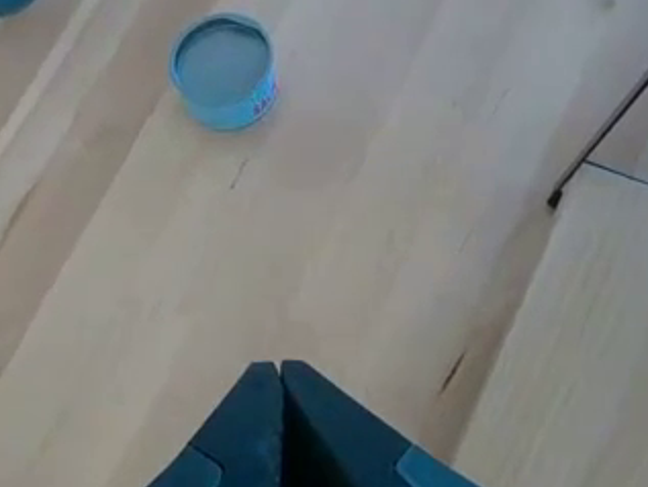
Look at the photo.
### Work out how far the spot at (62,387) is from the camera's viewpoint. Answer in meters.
Its depth is about 0.380 meters.

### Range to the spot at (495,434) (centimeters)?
I'd estimate 32.6 centimeters.

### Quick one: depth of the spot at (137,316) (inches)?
It's roughly 15.5 inches from the lens.

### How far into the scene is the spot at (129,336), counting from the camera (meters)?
About 0.389 meters.

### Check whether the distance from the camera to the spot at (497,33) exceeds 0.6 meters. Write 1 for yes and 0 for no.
0

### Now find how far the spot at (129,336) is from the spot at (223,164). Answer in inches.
Roughly 4.9 inches.

